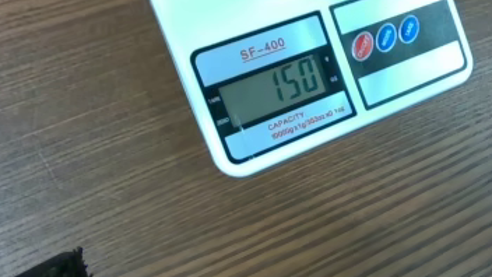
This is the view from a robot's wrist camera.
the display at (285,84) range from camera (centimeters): 21.8
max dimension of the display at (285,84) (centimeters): 4.9
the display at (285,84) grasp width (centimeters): 2.0
